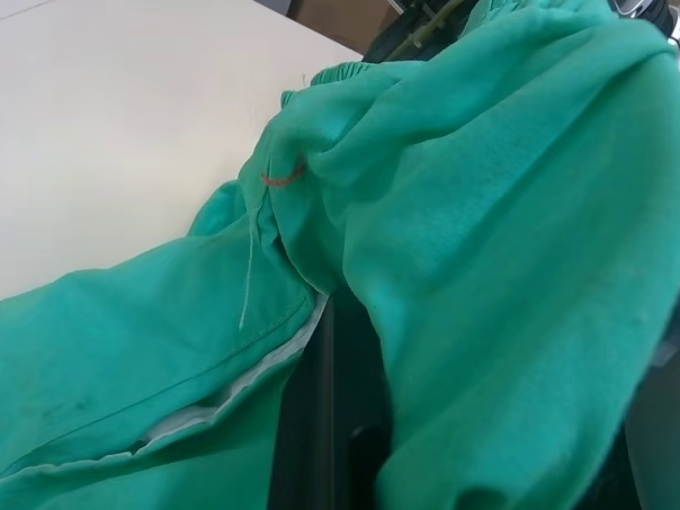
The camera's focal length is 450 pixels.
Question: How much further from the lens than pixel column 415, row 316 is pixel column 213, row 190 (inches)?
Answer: 9.4 inches

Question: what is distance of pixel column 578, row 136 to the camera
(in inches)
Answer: 2.5 inches

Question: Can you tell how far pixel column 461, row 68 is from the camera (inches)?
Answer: 3.0 inches

